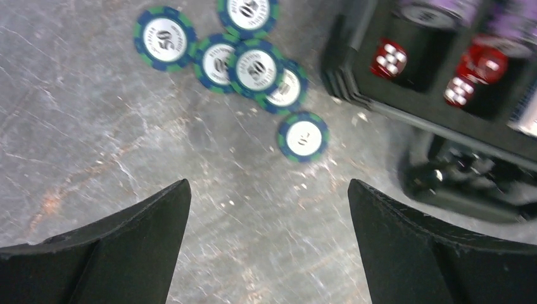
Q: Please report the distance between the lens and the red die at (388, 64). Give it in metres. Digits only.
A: 0.159
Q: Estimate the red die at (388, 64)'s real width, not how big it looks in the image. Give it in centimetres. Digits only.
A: 1.9
